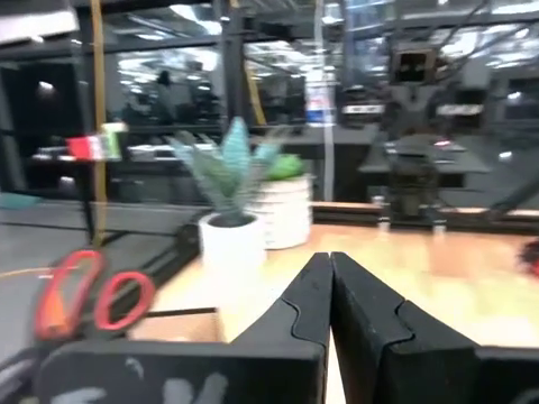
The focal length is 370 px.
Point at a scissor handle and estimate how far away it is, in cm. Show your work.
Location: (124, 276)
Opposite edges: (104, 284), (139, 318)
Span in the image = sqrt((139 - 104)^2 + (318 - 284)^2) = 49 px
True span: about 3.6 cm
Depth = focal length * true span / span in the image = 370 * 3.6 / 49 = 27.2 cm
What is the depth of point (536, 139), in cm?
301.8
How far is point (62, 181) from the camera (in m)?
4.003
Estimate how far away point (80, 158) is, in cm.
226.7
